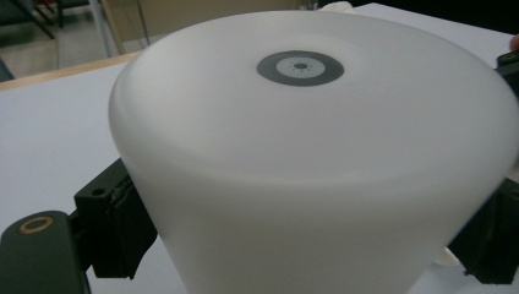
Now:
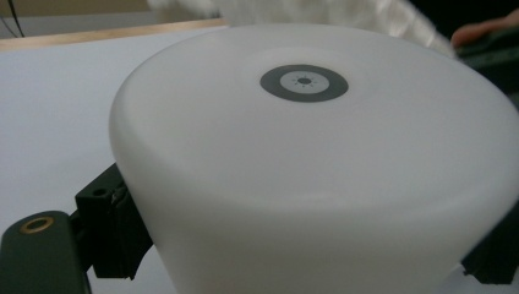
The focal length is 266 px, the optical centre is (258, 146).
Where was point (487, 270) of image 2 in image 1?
on the gripper
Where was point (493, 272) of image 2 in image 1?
on the gripper
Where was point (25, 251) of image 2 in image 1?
on the gripper
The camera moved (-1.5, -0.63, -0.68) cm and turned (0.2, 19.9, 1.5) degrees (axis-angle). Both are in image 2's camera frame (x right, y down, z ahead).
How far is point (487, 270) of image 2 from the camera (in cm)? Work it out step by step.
In image 1: it moves with the camera, so can't triangulate
Estimated depth ≈ 7.9 cm
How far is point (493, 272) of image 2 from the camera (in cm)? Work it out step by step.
In image 1: it moves with the camera, so can't triangulate
Estimated depth ≈ 7.8 cm
